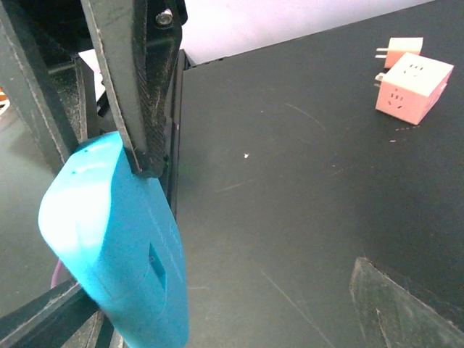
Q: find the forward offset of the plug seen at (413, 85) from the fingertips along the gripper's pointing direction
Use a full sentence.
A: For the fingertips to be even with the plug seen at (413, 85), the arm must advance 28.9 centimeters.
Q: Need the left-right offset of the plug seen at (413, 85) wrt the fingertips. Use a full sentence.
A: Relative to the jaws, the side-to-side position of the plug seen at (413, 85) is 21.8 centimeters to the right.
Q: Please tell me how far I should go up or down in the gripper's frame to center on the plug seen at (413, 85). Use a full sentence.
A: The vertical component of the plug seen at (413, 85)'s offset from the gripper axis, in the wrist image, is 2.0 centimeters up.
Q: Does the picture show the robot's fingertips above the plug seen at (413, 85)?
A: No.
